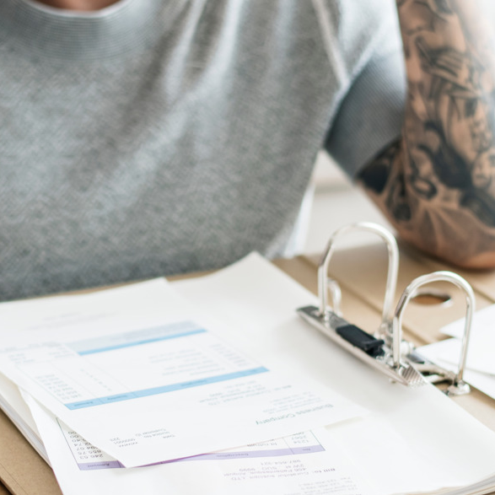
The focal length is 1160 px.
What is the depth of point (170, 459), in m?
0.61
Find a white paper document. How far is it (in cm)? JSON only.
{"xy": [204, 400], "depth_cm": 66.4}
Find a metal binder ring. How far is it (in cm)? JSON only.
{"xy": [464, 339], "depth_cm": 70.1}
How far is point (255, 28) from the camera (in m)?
0.99
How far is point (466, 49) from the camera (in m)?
0.93
